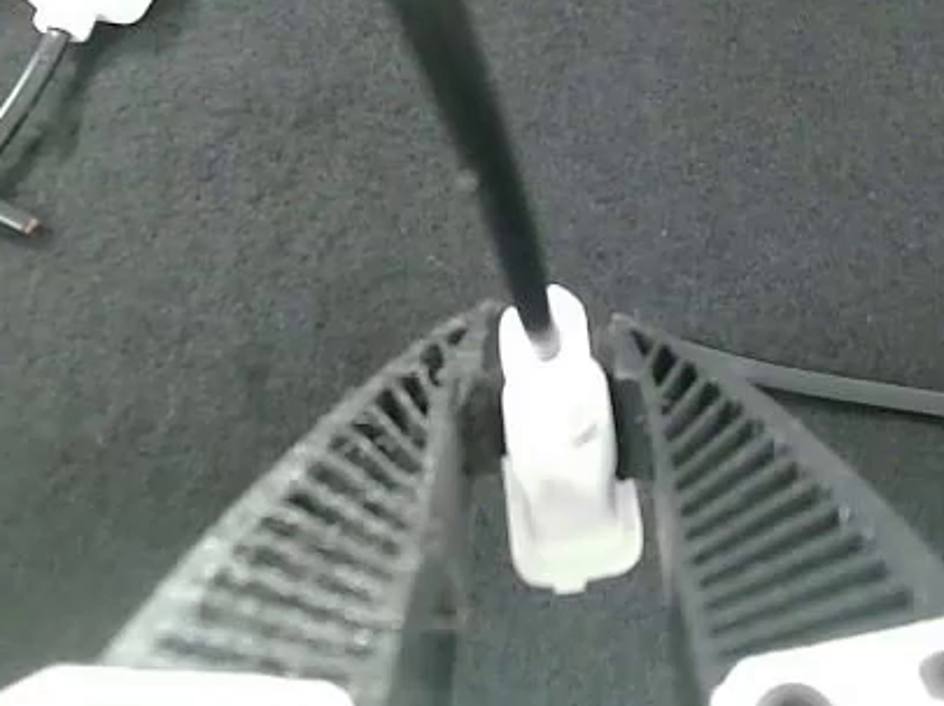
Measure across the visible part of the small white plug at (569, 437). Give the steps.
Actual span: about 1.2 cm
Opposite edges: (507, 447), (614, 431)
Span in pixels = sqrt((614 - 507)^2 + (447 - 431)^2) = 108 px
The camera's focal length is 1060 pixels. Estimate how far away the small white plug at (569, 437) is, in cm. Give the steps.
Depth = focal length * actual span / span in pixels = 1060 * 1.2 / 108 = 11.8 cm
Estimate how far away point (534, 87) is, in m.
0.24
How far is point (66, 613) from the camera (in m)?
0.19
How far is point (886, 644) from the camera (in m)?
0.08
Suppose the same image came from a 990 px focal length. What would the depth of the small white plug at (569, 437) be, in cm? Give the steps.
Depth = focal length * actual span / span in pixels = 990 * 1.2 / 108 = 11.0 cm
